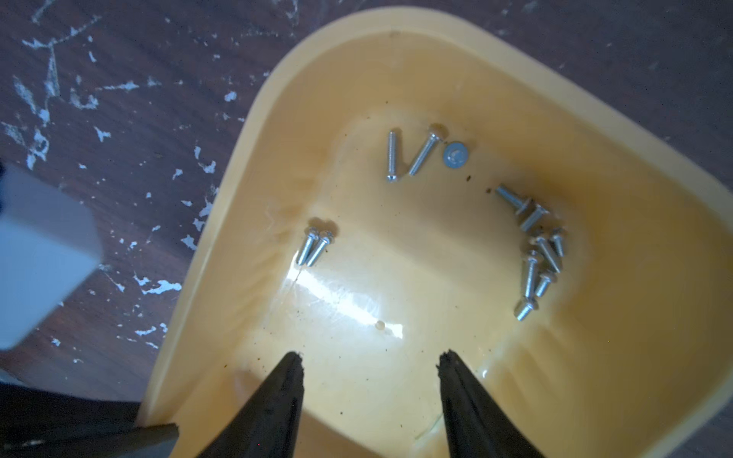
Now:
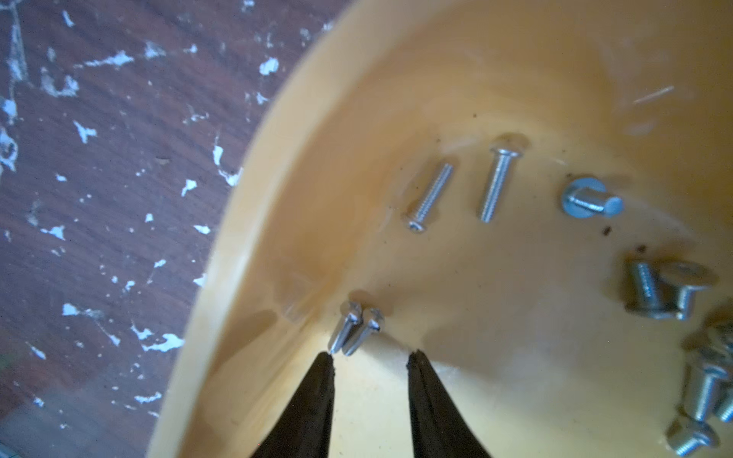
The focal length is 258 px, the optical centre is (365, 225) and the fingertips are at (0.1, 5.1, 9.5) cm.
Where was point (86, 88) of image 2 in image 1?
[103, 104]
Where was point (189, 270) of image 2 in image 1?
[177, 232]
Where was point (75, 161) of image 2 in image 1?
[93, 154]
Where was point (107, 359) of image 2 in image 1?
[114, 302]
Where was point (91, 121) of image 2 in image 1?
[107, 127]
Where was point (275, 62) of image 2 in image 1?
[234, 93]
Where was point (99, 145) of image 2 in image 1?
[113, 144]
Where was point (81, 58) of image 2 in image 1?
[101, 83]
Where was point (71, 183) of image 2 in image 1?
[90, 170]
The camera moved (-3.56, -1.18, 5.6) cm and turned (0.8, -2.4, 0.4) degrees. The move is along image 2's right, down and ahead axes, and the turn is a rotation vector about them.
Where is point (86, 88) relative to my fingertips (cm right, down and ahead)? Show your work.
Same point in image 1: (103, 104)
Lens distortion: small
Without the rotation = (103, 104) rotated by (-0.8, 2.4, -0.4) degrees = (125, 115)
Disparity in x = 125 - 86 = 39 px
Pixels from centre = 125 - 365 = -240 px
Depth = (focal length * move right - pixels from centre * move ahead) / disparity = (258 * (-3.56) - (-240) * 5.6) / 39 = (-918.48 - (-1344)) / 39 = 425.52 / 39 = 10.9 cm
Right of the camera: about -11.9 cm
Down from the camera: about -5.3 cm
Offset = (right, down, depth) - fingertips = (-11.9, -5.3, 10.9) - (0.1, 5.1, 9.5) = (-12.0, -10.4, 1.4) cm
Between the fingers? no
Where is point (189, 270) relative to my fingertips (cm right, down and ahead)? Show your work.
Same point in image 1: (177, 232)
Lens distortion: small
Without the rotation = (177, 232) rotated by (-0.8, 2.4, -0.4) degrees = (193, 237)
Disparity in y = 237 - 270 = -33 px
Pixels from centre = 237 - 225 = 12 px
Depth = (focal length * move down - pixels from centre * move ahead) / disparity = (258 * (-1.18) - 12 * 5.6) / (-33) = (-304.44 - 67.2) / (-33) = -371.64 / (-33) = 11.3 cm
Right of the camera: about -7.8 cm
Down from the camera: about 1.8 cm
Offset = (right, down, depth) - fingertips = (-7.8, 1.8, 11.3) - (0.1, 5.1, 9.5) = (-7.9, -3.3, 1.8) cm
Between the fingers? no
